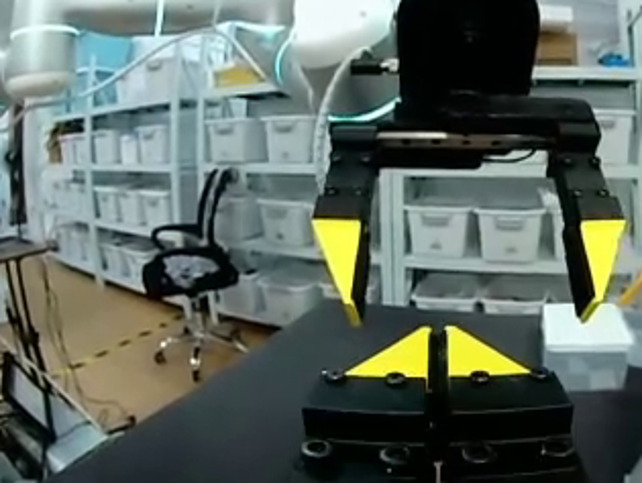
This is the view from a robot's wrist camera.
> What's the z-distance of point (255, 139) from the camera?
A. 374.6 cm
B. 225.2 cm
B.
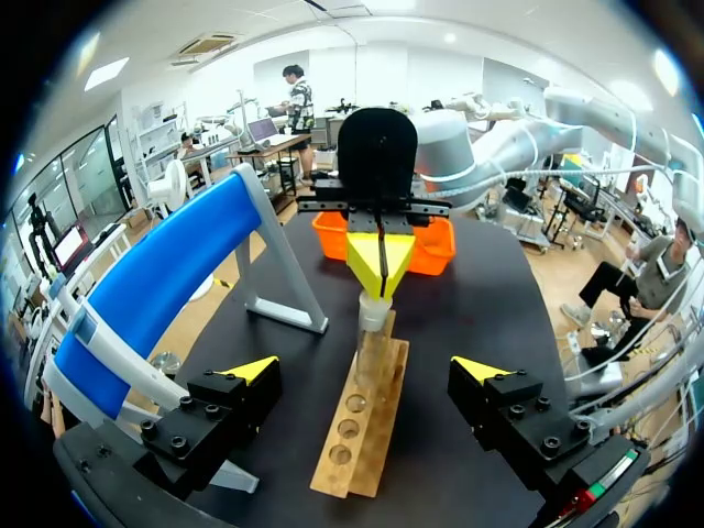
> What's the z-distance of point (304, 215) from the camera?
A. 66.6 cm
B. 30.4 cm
A.
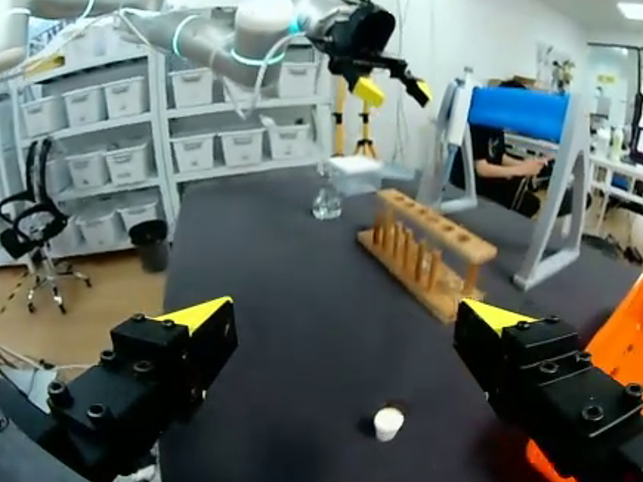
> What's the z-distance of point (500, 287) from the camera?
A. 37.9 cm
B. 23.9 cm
A.
